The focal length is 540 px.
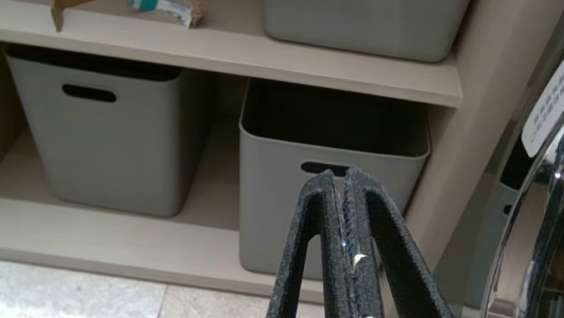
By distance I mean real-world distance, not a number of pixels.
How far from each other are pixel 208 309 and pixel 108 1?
1.532 ft

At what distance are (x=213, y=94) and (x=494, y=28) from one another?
1.998ft

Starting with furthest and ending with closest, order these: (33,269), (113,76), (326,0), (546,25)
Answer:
1. (33,269)
2. (113,76)
3. (326,0)
4. (546,25)

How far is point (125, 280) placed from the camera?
860 millimetres

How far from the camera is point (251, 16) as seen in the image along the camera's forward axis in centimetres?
68.6

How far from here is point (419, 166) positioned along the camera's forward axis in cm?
69.2

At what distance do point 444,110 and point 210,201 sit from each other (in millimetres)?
465

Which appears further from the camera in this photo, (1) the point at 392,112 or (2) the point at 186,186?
(2) the point at 186,186

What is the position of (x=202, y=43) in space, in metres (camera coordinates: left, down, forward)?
(0.091, -0.130, 0.633)

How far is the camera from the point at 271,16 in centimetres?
63.2

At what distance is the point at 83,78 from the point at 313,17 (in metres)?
0.34

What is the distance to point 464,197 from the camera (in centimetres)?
61.4

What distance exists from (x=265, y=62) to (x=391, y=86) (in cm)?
14.4

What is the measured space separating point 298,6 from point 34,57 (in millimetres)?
388

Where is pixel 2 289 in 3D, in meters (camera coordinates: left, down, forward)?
(0.435, 0.202, 0.832)

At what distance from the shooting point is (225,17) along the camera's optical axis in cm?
67.6

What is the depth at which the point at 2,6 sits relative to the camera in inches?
25.30

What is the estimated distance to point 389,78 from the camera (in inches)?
24.51

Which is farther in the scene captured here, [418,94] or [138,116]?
[138,116]

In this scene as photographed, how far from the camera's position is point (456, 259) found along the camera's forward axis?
2.201 feet

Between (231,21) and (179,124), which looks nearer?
(231,21)

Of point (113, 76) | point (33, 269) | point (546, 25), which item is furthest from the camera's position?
point (33, 269)

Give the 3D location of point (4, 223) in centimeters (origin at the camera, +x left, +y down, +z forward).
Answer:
(45.9, 10.6, 89.6)
